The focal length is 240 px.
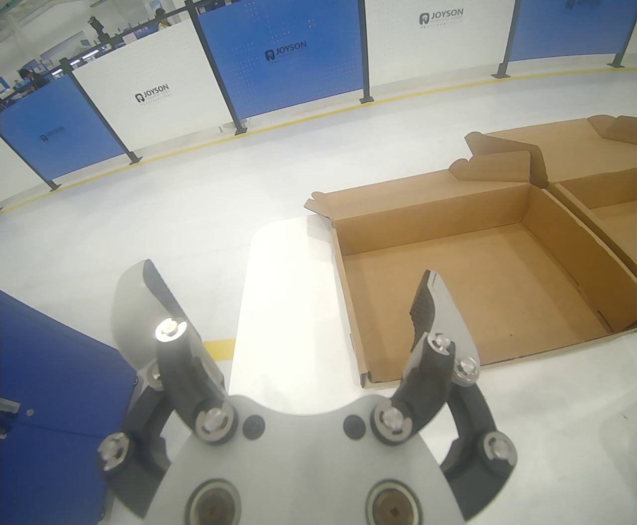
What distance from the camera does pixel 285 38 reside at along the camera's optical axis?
6.876ft

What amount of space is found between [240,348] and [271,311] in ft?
0.227

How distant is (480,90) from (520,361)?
3.149 m

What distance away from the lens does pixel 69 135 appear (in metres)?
2.668

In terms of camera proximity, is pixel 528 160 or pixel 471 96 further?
pixel 471 96

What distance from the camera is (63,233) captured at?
2.171m

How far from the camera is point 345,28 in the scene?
80.38 inches

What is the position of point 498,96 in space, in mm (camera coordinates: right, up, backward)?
(1824, 1597, -2138)

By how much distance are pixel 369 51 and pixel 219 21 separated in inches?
55.40

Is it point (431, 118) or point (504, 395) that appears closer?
point (504, 395)

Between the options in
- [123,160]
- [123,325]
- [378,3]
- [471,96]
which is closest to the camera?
[123,325]

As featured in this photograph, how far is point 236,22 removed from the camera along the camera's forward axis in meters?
1.976

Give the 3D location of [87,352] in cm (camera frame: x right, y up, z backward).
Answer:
(-80.6, -32.9, -81.5)

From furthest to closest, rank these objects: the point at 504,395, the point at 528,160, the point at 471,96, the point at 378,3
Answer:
the point at 471,96 → the point at 378,3 → the point at 528,160 → the point at 504,395

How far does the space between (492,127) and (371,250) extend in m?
2.248

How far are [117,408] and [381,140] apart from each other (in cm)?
242.2

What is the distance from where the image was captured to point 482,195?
35.0 centimetres

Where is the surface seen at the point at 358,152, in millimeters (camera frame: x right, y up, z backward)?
(408, 912, -1968)

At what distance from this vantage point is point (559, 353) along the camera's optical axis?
251mm

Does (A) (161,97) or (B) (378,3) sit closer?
(B) (378,3)

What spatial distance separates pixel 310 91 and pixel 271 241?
8.904ft

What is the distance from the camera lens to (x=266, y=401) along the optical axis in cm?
28.8

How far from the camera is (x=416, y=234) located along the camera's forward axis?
0.385 meters
